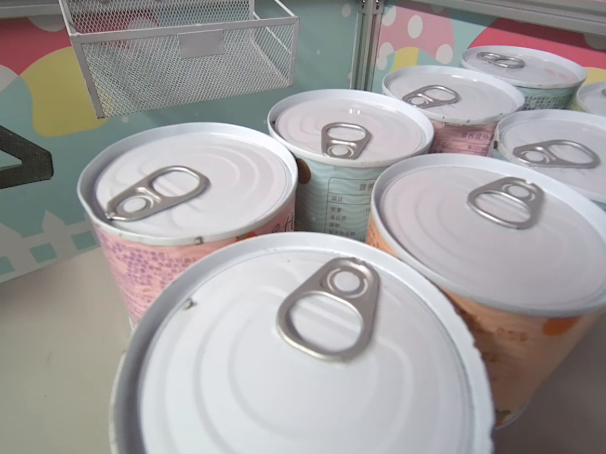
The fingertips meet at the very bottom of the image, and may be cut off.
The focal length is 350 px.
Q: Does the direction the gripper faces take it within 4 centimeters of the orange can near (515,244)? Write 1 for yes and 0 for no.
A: 0
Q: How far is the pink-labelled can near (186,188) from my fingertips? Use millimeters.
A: About 83 millimeters.
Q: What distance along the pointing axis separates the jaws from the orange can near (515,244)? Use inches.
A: About 1.2 inches.
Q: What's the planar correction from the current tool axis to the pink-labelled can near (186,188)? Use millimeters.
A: 38 millimeters left and 50 millimeters up.
